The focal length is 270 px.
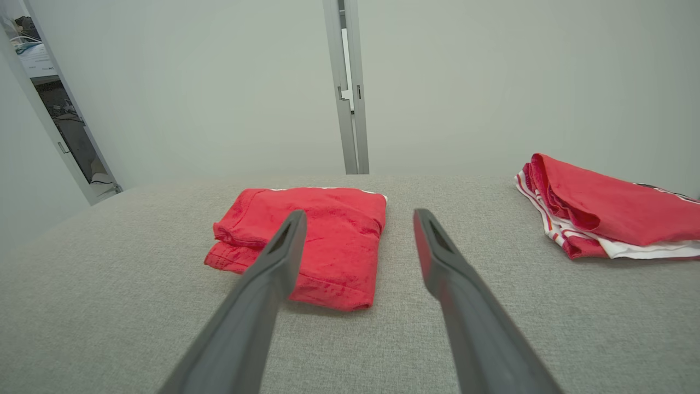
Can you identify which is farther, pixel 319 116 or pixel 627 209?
pixel 319 116

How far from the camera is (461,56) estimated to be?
65.3 cm

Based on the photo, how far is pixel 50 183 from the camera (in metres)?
0.762

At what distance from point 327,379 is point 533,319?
0.174 meters

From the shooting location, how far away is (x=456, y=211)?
0.364 meters

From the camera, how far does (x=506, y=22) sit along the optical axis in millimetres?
602

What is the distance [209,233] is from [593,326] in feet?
1.412

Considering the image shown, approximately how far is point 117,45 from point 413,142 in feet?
3.195

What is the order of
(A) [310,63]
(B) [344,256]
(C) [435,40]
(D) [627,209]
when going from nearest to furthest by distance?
(B) [344,256] < (D) [627,209] < (C) [435,40] < (A) [310,63]

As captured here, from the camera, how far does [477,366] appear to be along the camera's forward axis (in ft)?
0.185

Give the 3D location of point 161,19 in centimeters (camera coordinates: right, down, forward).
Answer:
(-54.2, -50.8, 75.4)

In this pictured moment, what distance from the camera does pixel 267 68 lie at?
30.05 inches

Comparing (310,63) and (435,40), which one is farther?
(310,63)

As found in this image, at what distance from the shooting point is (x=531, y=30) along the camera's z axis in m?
0.599

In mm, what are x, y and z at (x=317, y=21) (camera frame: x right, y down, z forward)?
(-81, -445, 682)

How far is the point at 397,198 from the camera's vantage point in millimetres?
412

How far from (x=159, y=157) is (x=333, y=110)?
0.705 meters

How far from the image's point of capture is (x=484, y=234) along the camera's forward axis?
0.316 metres

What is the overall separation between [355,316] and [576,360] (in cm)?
16.9

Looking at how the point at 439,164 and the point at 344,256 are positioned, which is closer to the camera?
the point at 344,256

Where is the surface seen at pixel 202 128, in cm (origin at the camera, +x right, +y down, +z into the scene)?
(-49.3, -22.6, 89.9)

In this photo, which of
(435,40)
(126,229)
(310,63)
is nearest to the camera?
(126,229)

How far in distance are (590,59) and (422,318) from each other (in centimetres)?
74.5
